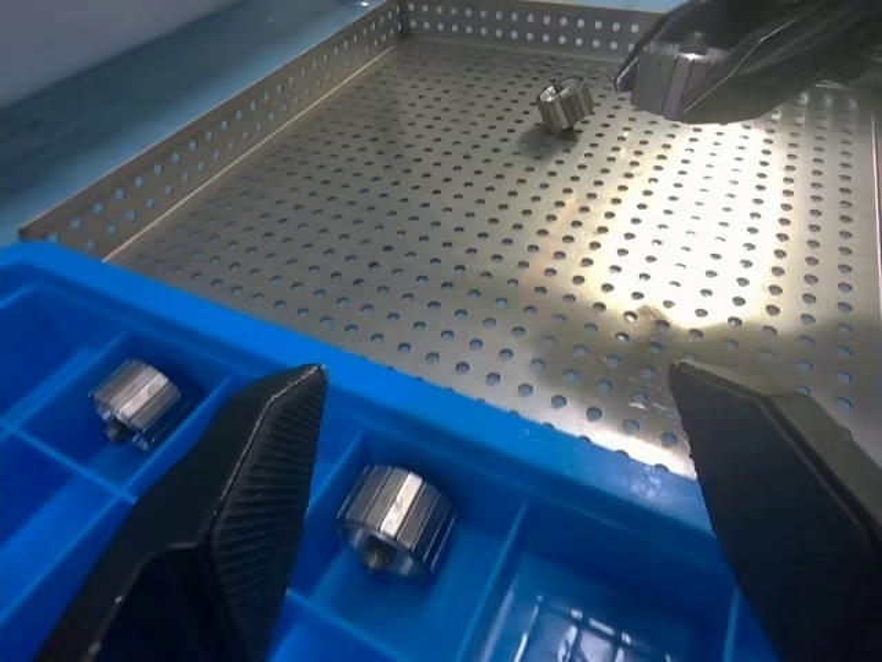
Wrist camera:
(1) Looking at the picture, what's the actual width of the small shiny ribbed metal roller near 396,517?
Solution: 0.032 metres
